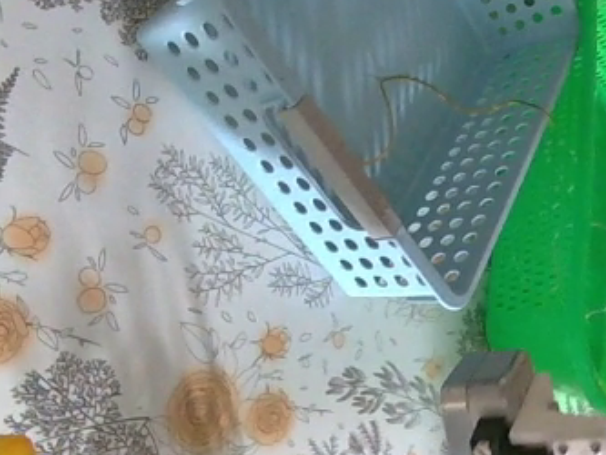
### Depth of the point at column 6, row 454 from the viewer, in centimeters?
9.3 cm

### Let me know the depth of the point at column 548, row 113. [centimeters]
45.3 cm

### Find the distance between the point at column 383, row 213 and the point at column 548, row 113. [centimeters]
18.8 cm

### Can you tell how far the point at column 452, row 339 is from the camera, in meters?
0.491 m

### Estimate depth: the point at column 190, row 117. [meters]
0.367 m

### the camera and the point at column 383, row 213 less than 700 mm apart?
yes

